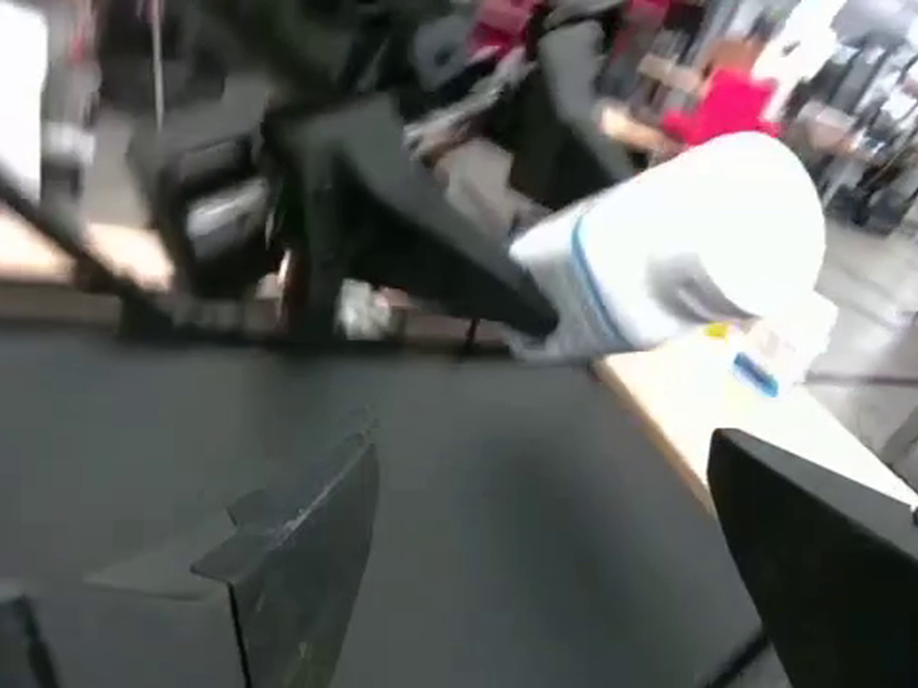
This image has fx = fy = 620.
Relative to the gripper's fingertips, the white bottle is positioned 0.03 m to the right, 0.03 m up and 0.04 m forward.
